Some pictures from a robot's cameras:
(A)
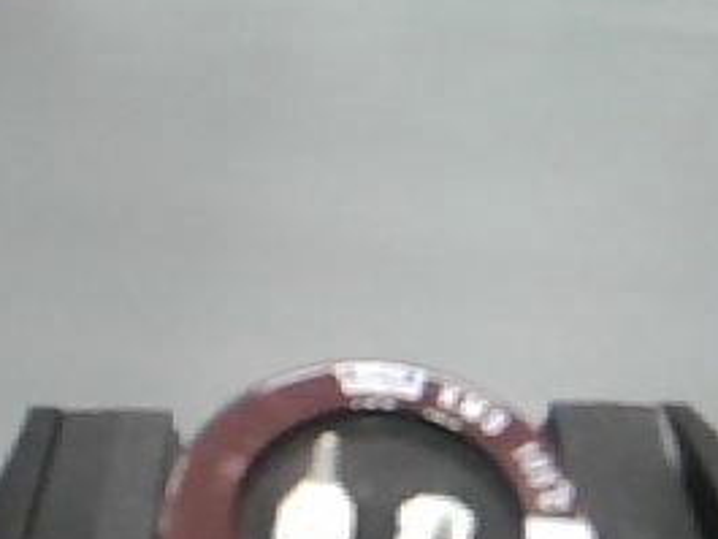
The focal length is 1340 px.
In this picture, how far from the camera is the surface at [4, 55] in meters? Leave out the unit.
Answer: 2.05
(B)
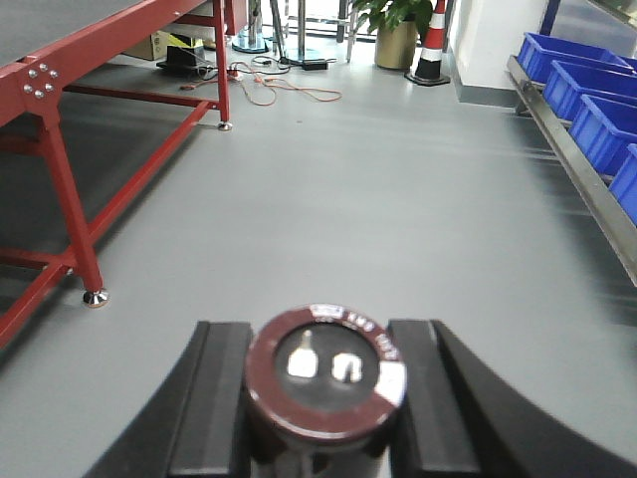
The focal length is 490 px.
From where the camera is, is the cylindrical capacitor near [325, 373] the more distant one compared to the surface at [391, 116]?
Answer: No.
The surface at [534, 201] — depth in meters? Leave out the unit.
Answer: 2.16
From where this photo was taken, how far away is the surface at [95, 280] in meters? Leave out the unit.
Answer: 1.50
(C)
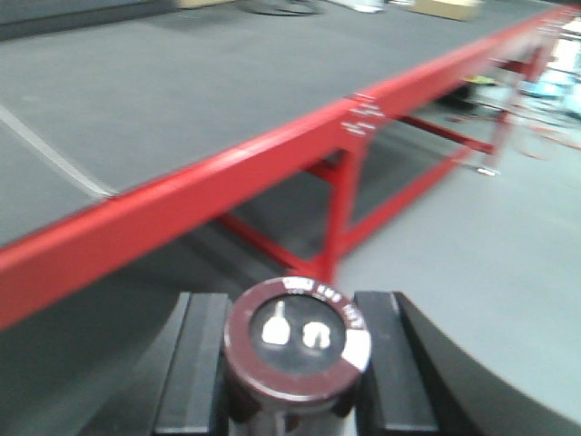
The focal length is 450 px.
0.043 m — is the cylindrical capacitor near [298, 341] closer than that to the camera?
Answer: No.
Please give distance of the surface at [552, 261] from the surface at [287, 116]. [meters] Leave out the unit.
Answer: 1.30
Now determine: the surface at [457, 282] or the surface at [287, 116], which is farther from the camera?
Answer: surface at [457, 282]
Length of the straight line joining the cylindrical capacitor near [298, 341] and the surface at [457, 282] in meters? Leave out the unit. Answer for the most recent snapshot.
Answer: 1.61
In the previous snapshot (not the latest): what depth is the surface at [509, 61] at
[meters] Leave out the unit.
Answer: 2.68
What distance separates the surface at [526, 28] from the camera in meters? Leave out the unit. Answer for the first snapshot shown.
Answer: 2.18
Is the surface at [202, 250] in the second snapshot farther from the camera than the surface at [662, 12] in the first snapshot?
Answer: No.
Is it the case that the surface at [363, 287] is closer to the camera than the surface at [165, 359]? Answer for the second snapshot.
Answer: No.
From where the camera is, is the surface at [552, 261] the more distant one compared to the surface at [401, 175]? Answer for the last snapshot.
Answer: No.
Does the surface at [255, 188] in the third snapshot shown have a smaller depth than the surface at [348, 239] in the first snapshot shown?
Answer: Yes.
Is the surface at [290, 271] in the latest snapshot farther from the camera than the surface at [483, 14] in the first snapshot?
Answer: No.
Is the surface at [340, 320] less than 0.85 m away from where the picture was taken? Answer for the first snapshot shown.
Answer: No.
